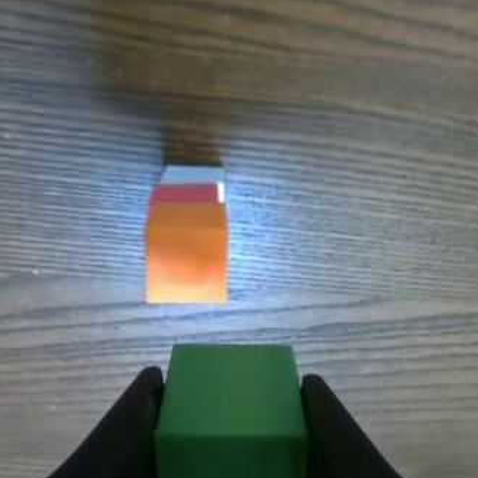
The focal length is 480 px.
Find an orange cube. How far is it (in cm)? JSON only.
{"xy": [187, 260], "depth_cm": 15.3}
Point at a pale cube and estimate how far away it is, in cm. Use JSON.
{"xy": [195, 176], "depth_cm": 19.8}
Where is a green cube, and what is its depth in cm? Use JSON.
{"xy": [231, 410], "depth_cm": 8.5}
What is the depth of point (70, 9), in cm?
18.8
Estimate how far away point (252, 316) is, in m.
0.25
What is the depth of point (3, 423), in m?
0.27
